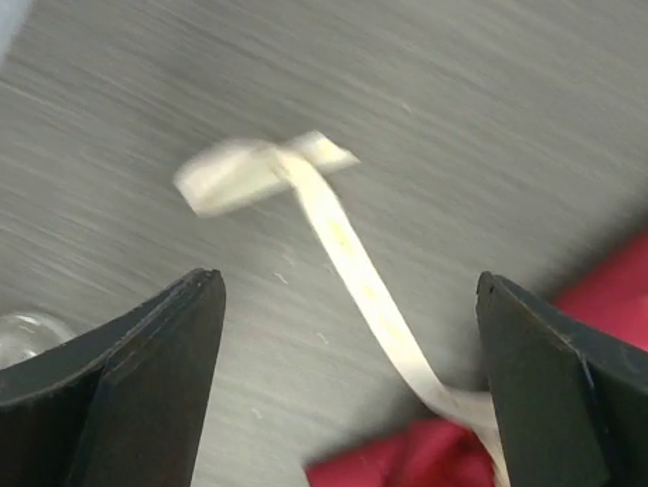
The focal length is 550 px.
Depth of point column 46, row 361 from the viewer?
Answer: Roughly 9.0 cm.
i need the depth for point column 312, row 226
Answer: Roughly 41.7 cm.
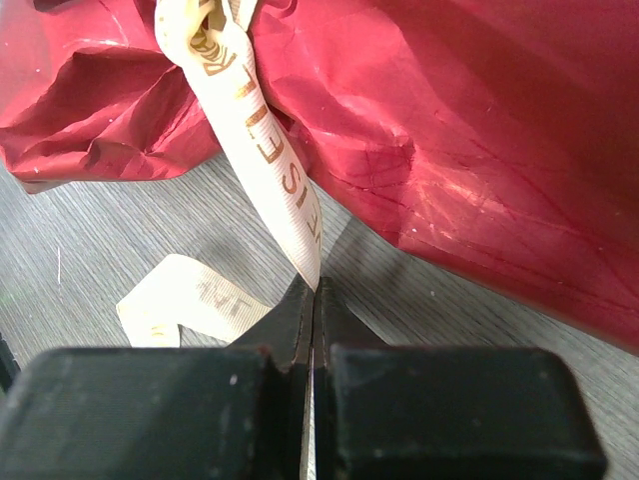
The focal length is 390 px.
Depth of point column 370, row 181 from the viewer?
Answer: Roughly 9.7 cm.
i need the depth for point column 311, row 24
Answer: Roughly 8.9 cm.
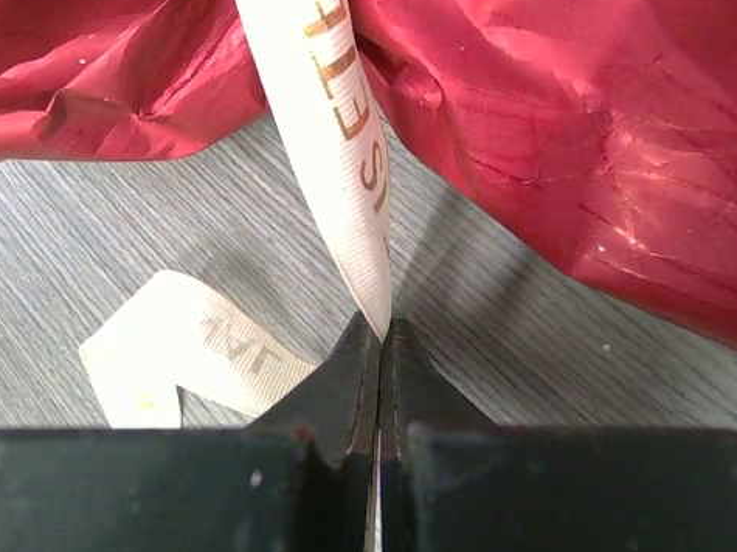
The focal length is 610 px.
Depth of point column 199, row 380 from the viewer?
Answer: Roughly 17.2 cm.
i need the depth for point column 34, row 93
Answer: Roughly 13.2 cm.
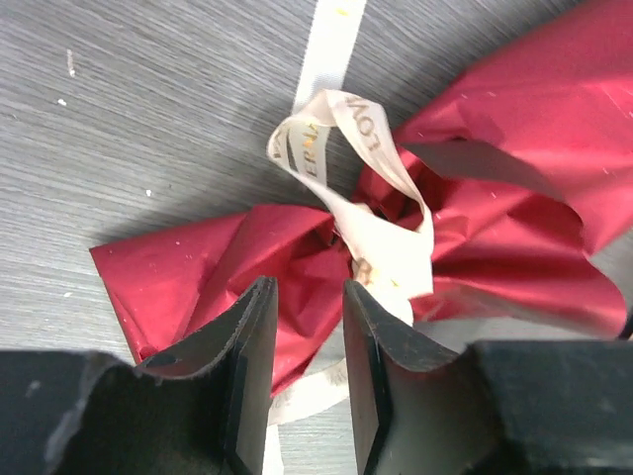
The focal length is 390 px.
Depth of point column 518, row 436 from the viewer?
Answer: Roughly 3.0 cm.
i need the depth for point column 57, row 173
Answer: Roughly 18.6 cm.
